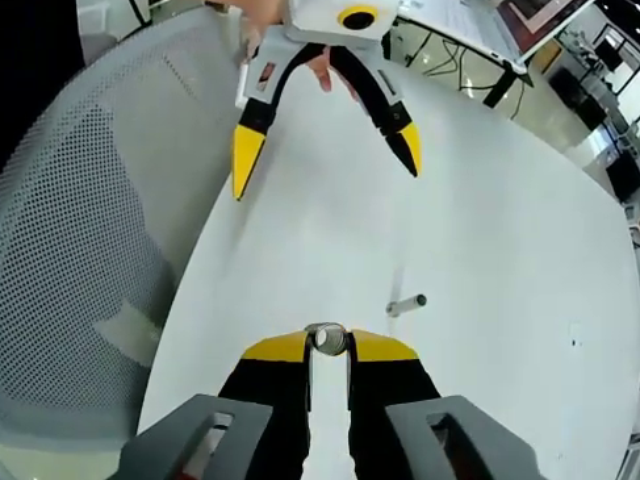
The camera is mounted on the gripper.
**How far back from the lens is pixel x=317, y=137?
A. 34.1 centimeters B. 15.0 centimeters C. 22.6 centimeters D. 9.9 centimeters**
A

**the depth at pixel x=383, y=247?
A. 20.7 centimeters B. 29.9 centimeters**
B

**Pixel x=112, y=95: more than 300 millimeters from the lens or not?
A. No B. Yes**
A

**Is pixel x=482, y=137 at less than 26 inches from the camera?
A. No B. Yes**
B

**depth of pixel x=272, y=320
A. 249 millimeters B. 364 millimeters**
A

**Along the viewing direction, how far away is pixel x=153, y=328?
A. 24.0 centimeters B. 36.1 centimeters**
A

